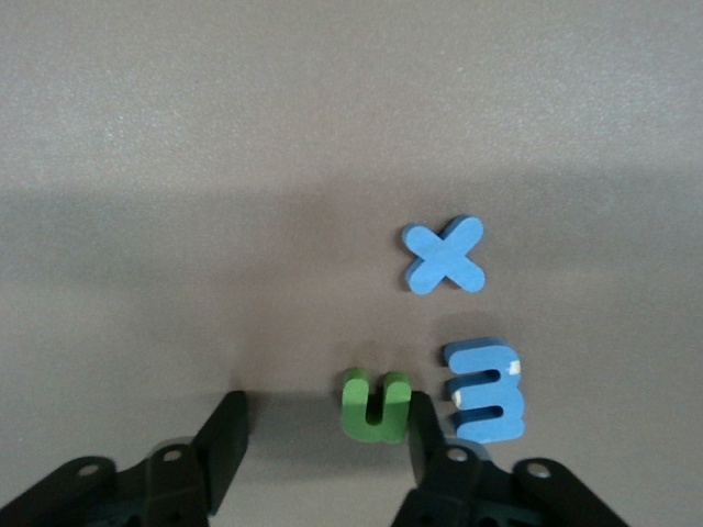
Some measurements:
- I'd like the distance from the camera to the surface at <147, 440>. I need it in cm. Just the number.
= 15.3
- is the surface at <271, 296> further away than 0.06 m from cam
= Yes.
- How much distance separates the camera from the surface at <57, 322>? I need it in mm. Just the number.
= 143
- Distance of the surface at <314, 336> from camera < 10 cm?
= No.
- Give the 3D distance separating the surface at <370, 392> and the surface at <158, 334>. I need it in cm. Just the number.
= 7.6
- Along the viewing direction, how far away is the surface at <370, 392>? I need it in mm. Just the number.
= 150
